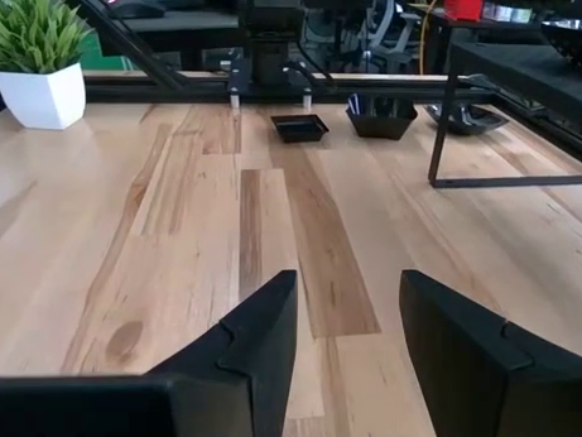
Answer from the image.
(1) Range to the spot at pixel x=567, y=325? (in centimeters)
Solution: 25.9
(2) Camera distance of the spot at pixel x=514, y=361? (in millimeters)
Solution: 59
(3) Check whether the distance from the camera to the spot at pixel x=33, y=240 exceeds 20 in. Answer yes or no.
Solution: no
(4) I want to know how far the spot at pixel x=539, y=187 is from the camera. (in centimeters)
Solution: 41.9
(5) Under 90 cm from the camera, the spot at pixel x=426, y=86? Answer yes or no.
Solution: yes
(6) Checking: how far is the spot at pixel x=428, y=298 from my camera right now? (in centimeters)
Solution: 8.5
